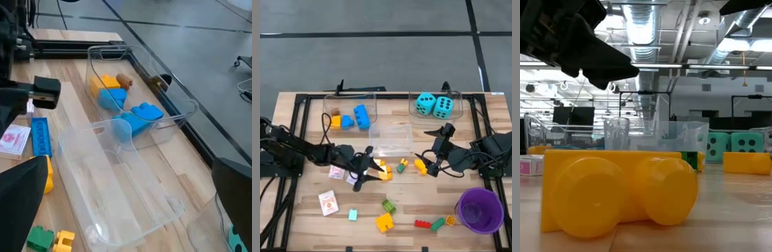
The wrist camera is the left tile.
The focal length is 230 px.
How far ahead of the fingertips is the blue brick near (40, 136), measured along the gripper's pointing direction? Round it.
approx. 31 centimeters
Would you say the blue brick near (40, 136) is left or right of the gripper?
left
